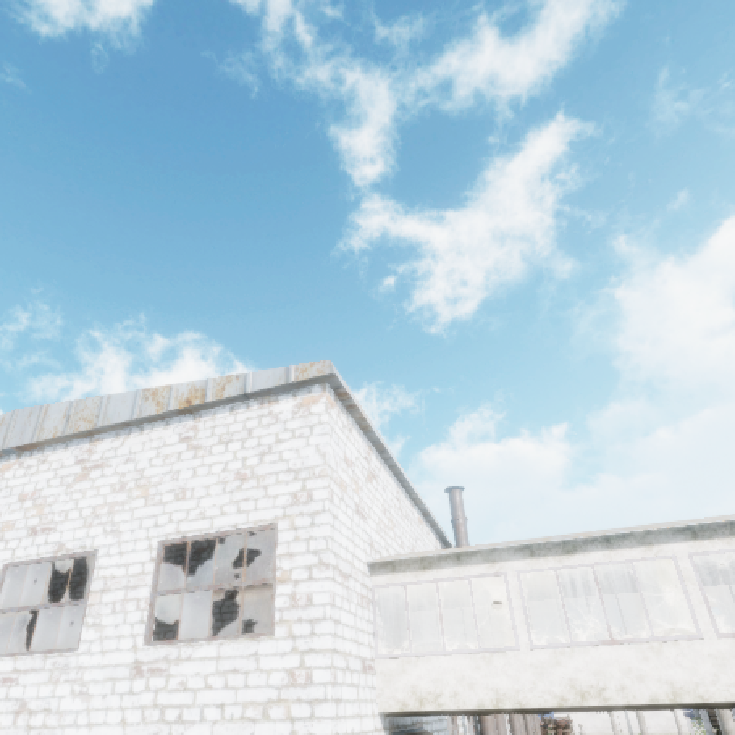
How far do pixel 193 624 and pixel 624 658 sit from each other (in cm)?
1592

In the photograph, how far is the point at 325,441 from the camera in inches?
423

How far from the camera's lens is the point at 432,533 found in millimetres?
20461

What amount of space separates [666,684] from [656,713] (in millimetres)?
79336

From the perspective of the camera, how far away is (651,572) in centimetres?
1291

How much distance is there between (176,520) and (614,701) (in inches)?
364

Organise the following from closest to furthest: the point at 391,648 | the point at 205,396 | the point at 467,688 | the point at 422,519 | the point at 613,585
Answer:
the point at 467,688, the point at 205,396, the point at 613,585, the point at 391,648, the point at 422,519

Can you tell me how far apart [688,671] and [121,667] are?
34.6 feet

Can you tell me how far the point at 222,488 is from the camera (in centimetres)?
1090

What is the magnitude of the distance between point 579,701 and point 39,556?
39.4 feet

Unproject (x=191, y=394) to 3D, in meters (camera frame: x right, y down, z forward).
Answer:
(-4.28, 0.75, 12.27)

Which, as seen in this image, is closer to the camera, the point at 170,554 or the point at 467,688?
the point at 467,688

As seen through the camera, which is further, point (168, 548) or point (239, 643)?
point (168, 548)

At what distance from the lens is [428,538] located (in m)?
19.5

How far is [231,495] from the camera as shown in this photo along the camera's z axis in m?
10.7

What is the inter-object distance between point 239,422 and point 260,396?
0.77 meters

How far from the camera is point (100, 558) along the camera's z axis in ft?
35.6

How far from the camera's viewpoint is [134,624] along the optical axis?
9737 millimetres

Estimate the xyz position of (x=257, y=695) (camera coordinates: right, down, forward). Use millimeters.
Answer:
(-1927, 5748, 8311)

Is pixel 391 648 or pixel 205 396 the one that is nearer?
pixel 205 396

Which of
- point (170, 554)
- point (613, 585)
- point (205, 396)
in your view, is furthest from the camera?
point (170, 554)

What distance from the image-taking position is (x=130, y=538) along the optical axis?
10.9 m

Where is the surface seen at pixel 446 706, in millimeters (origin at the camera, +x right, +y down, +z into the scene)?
(1552, 6763, 9596)
